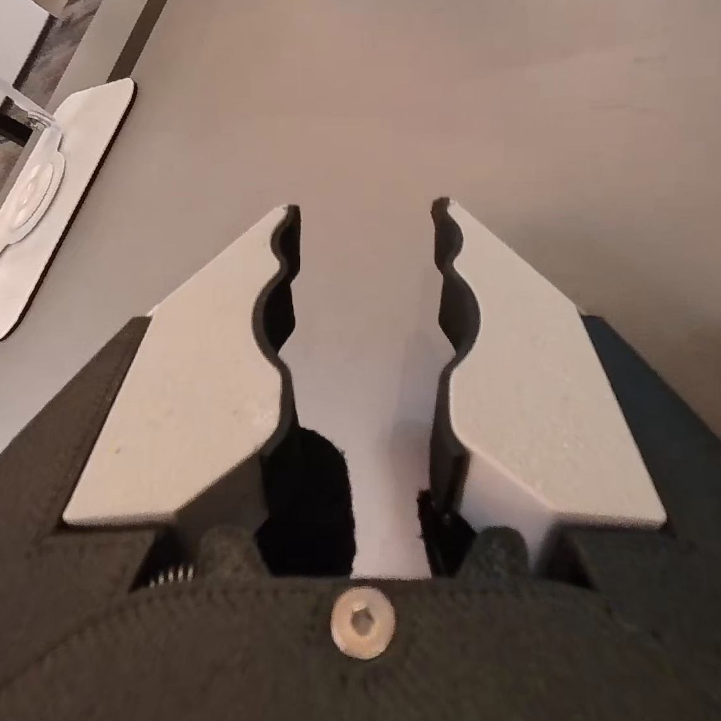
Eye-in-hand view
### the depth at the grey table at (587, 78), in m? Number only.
0.156

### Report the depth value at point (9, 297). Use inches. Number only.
15.2

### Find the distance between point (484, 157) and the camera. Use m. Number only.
0.173

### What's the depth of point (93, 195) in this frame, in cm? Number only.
36.7

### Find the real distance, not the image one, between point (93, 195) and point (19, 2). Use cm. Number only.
492.5

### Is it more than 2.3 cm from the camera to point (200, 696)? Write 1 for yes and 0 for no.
1

